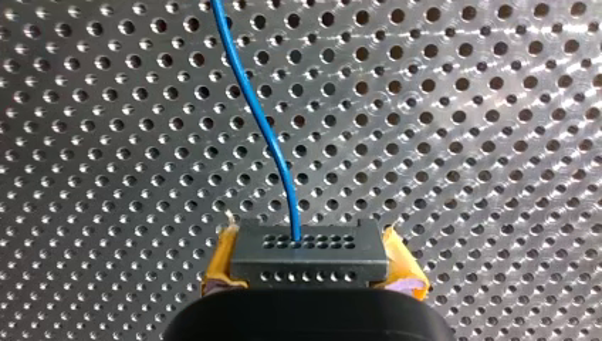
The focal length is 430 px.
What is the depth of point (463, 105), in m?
0.265
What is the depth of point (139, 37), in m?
0.261
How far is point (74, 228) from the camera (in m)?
0.319
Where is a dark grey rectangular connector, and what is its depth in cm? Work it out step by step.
Location: (337, 257)
Edges: (233, 254), (385, 254)
Apparent span = 385 - 233 = 152 px
Real span ≈ 4.3 cm
Distance from the camera = focal length × real span / apparent span = 430 × 4.3 / 152 = 12.2 cm
